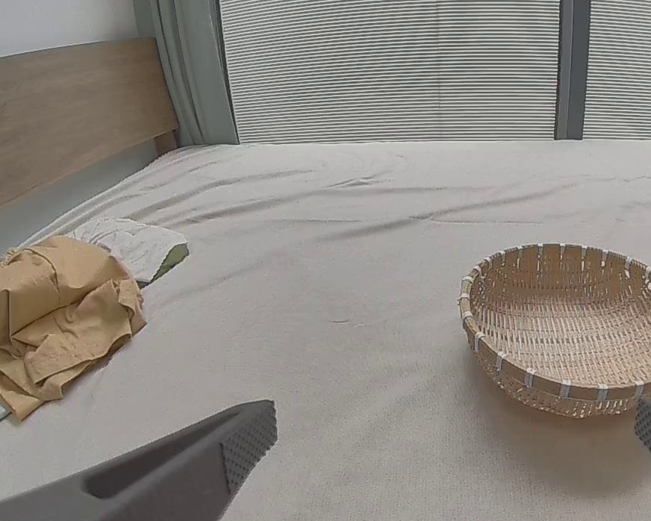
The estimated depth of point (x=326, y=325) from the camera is 54.3 cm.
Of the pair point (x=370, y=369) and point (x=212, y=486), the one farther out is point (x=370, y=369).
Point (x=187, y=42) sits 140.4 cm from the camera.
